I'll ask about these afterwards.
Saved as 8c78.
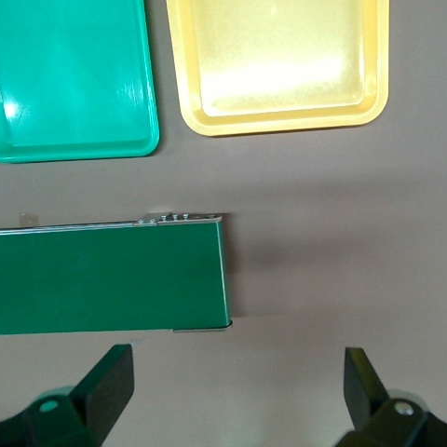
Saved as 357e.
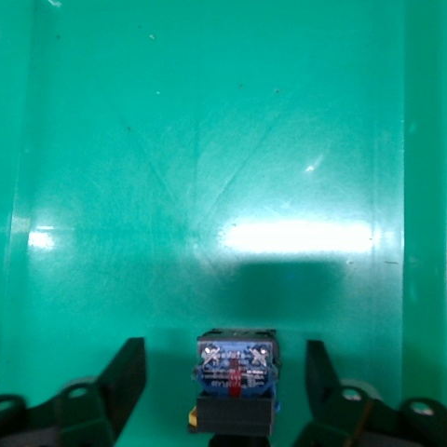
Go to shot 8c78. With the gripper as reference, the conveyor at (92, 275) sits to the left.
